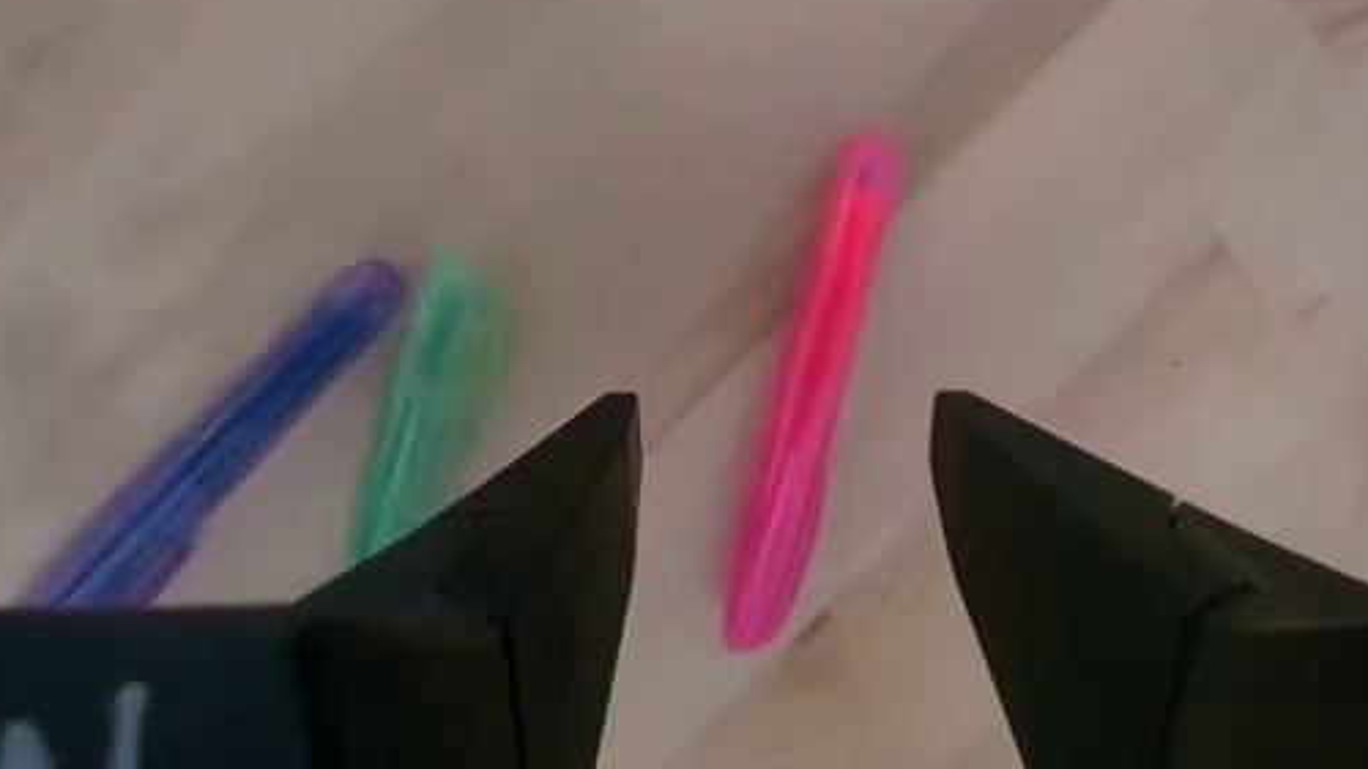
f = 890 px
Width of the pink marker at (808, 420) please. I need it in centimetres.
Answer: To grasp the pink marker at (808, 420), the gripper must open about 1.2 cm.
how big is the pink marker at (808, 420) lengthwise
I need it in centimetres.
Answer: Physically, the pink marker at (808, 420) is about 9.2 cm in length.
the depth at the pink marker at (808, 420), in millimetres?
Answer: The distance from the camera to the pink marker at (808, 420) is 144 mm.
